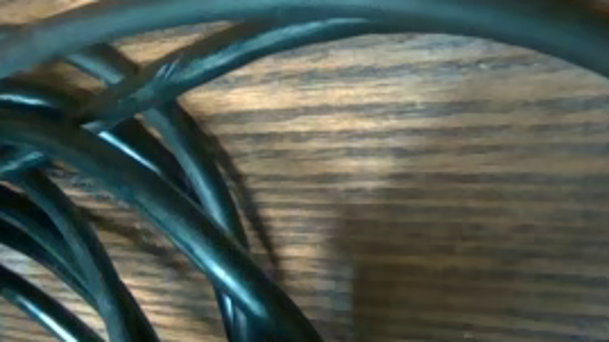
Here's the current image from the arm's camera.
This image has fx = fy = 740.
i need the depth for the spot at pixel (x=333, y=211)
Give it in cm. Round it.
Roughly 9 cm
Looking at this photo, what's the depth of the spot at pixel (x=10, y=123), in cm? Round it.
Roughly 10 cm
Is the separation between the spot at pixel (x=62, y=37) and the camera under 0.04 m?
Nope
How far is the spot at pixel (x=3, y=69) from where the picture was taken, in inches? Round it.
Roughly 4 in
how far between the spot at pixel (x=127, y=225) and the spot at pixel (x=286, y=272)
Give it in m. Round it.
Roughly 0.03 m
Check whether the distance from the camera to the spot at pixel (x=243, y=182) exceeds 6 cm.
Yep
